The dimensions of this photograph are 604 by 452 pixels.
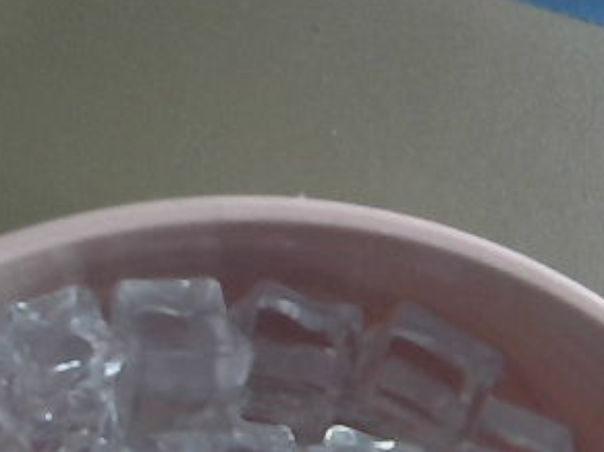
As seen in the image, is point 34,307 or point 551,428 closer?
point 34,307

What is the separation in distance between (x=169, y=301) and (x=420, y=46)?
10.0cm

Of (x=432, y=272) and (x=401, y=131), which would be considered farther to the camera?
(x=401, y=131)

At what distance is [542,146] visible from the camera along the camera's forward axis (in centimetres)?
24.4

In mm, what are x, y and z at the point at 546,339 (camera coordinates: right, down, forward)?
(41, 19, 161)

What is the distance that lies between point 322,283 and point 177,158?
6.5 cm

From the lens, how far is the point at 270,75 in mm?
234

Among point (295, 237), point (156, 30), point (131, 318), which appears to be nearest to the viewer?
point (295, 237)

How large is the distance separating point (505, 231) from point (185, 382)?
102mm

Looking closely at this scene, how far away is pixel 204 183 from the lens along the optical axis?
23.2 cm

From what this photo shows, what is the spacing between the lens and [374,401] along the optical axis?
7.38 inches

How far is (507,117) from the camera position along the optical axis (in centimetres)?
24.3

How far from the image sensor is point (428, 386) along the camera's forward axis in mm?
188

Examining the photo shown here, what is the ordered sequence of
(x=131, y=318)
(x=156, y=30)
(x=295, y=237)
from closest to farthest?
(x=295, y=237), (x=131, y=318), (x=156, y=30)

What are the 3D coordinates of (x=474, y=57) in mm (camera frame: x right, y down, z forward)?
(43, -42, 241)

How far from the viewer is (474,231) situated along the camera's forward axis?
0.24 meters

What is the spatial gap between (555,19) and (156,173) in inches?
4.19

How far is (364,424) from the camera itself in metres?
0.19

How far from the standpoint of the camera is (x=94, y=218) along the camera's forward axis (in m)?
0.13

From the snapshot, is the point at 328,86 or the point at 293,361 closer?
the point at 293,361

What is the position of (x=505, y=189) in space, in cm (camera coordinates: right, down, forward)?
(5.1, -0.9, 24.4)

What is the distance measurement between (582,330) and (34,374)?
9.4 cm
